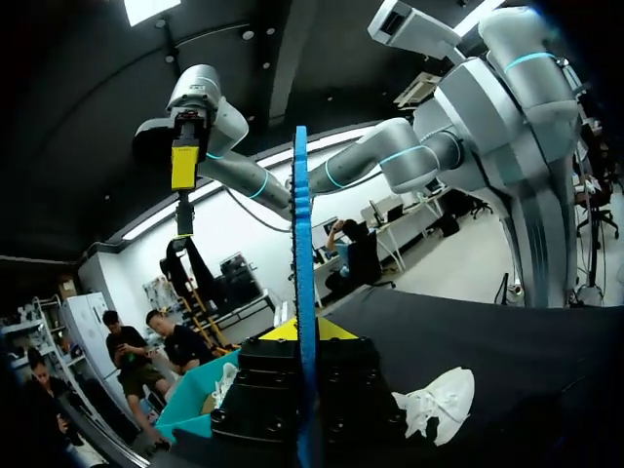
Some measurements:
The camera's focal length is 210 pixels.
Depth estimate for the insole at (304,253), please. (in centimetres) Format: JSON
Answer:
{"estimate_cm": 7.6}
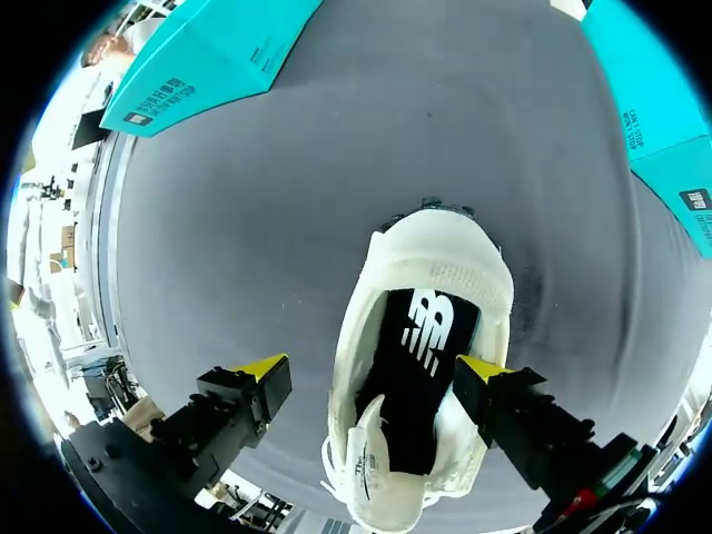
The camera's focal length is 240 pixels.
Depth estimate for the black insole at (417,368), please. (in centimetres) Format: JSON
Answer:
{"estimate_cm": 14.0}
